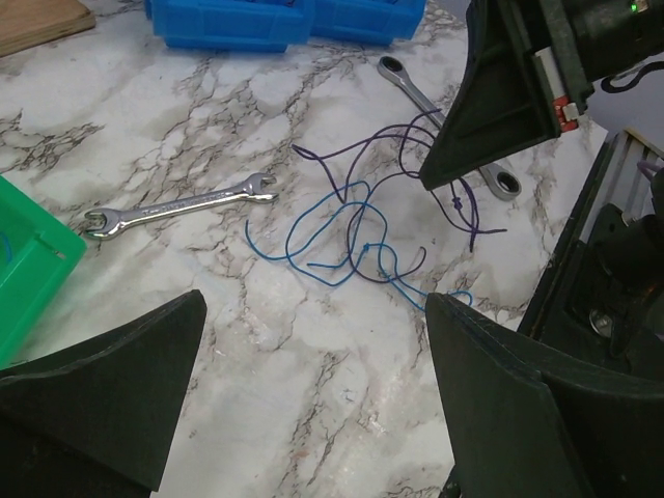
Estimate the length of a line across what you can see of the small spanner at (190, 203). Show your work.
Real size ≈ 12.2 cm
Edge pixels: (102, 224), (261, 188)
Size in pixels = √((261 - 102)² + (224 - 188)²) = 163 px
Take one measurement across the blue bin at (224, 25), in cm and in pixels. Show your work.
Real size ≈ 15.1 cm
Edge pixels: (154, 25), (311, 25)
Size in pixels = 311 - 154 = 157 px
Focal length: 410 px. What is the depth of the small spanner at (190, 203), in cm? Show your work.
Depth = focal length × real size / size in pixels = 410 × 12.2 / 163 = 30.7 cm
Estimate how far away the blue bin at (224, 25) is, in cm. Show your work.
Depth = focal length × real size / size in pixels = 410 × 15.1 / 157 = 39.4 cm
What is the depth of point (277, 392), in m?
0.270
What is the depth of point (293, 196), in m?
0.357
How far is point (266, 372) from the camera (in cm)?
27.5
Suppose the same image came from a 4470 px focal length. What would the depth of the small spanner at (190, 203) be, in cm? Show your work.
Depth = focal length × real size / size in pixels = 4470 × 12.2 / 163 = 334.6 cm
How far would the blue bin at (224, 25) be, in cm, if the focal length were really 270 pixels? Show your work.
Depth = focal length × real size / size in pixels = 270 × 15.1 / 157 = 26.0 cm
